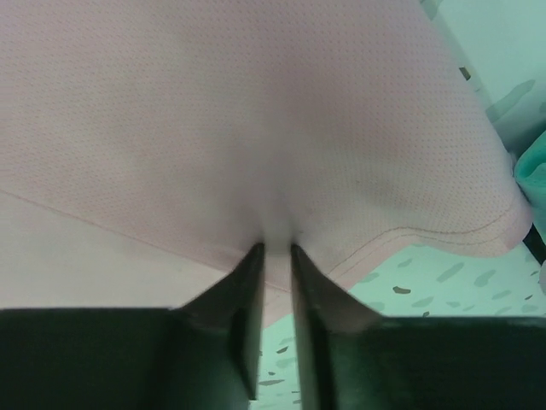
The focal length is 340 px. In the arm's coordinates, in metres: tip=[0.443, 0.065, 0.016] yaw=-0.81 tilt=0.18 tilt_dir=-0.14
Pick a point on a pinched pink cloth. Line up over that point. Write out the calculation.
Pinched pink cloth: at (179, 132)
Where the gripper would land: (276, 249)
Error right in the image: about -0.030 m
Error up in the image: about 0.060 m
Image right, in the arm's axes = (cos(yaw), sin(yaw)) = (cos(-0.81), sin(-0.81)) = (0.689, -0.724)
Image up, in the arm's axes = (-sin(yaw), cos(yaw)) = (0.724, 0.689)
Move = error right * image right + error up * image up = -0.030 * (0.689, -0.724) + 0.060 * (0.724, 0.689) = (0.023, 0.063) m
Goal = tip + move = (0.443, 0.065) + (0.023, 0.063) = (0.466, 0.128) m
Length of the move = sqrt(0.023^2 + 0.063^2) = 0.067 m
Lined up before moving (within 0.02 m)? 0.067 >= 0.02, so no
